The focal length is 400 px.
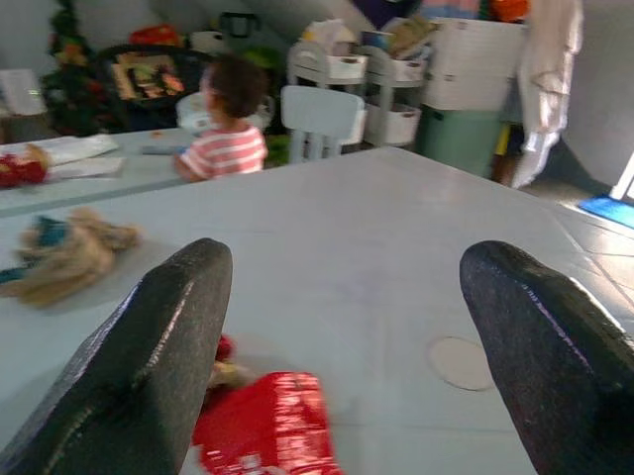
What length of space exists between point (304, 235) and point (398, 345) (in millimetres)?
172

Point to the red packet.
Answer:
(263, 435)

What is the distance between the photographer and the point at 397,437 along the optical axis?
222 millimetres

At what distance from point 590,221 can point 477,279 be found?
0.538 metres

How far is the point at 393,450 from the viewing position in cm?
21.5

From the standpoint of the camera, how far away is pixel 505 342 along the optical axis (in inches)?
3.18

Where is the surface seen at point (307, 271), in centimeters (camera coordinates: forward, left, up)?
(36.2, 0.8, -3.4)

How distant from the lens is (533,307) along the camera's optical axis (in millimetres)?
70

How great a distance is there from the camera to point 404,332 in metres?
0.300

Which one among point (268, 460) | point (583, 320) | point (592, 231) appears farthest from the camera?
point (592, 231)

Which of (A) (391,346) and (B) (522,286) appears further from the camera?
(A) (391,346)

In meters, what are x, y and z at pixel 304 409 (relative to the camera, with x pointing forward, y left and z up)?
(0.203, 0.006, -0.089)

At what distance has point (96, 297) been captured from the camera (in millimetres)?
303

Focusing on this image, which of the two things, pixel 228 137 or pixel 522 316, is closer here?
pixel 522 316

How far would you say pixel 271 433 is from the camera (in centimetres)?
18.7

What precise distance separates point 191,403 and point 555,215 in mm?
570

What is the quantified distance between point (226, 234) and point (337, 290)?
5.39 inches

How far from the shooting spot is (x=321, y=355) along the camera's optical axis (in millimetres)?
273
